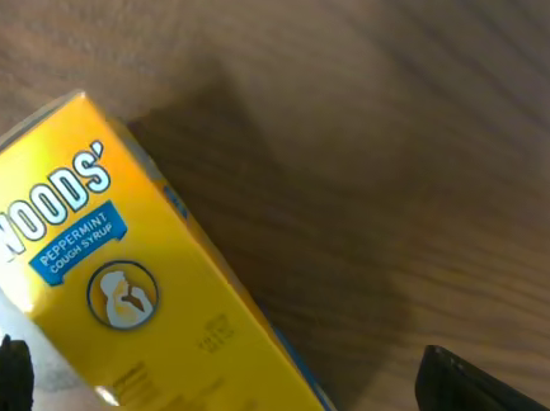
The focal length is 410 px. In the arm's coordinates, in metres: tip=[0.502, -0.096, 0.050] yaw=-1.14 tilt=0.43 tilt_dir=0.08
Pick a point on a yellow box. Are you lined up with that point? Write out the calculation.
Yellow box: at (139, 305)
Spot straight below the gripper: (222, 377)
Offset right in the picture ≈ -0.019 m
Offset up in the picture ≈ 0.018 m
Picture right, in the arm's axes = (cos(yaw), sin(yaw)) = (cos(-1.14), sin(-1.14)) = (0.418, -0.909)
Picture up, in the arm's axes = (-sin(yaw), cos(yaw)) = (0.909, 0.418)
Move = offset right * picture right + offset up * picture up = -0.019 * (0.418, -0.909) + 0.018 * (0.909, 0.418) = (0.008, 0.025) m
New position = tip + move = (0.502, -0.096) + (0.008, 0.025) = (0.510, -0.071) m
Length of the move = sqrt(0.008^2 + 0.025^2) = 0.026 m
Lined up (within 0.02 m)? 0.026 >= 0.02, so no
